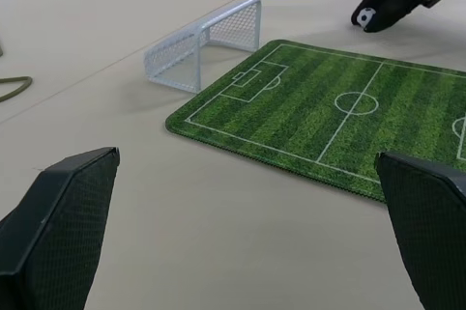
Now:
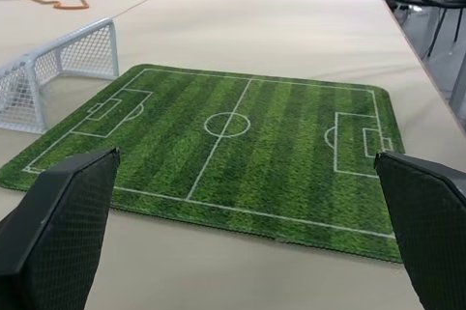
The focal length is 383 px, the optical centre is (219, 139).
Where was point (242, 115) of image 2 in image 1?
[371, 96]
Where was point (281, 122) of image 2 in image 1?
[409, 106]
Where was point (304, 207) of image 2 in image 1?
hidden
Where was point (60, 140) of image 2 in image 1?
[212, 100]
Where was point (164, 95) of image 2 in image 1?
[299, 70]
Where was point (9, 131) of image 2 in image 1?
[170, 88]
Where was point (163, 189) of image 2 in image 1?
[297, 151]
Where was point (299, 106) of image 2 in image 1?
[429, 94]
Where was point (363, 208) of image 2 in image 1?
out of view
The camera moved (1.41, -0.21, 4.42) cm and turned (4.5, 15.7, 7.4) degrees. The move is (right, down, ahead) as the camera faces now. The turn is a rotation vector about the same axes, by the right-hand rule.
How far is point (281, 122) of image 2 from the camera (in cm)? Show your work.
Same point in image 1: (409, 106)
Lens distortion: small
With the camera's turn undone = (409, 106) rotated by (-4.5, -15.7, -7.4) degrees = (288, 122)
Parallax in x = 288 − 281 = 7 px, too small to triangulate
Depth ≈ 27.4 cm
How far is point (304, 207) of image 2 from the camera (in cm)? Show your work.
Same point in image 1: hidden, so can't triangulate
Depth ≈ 19.5 cm
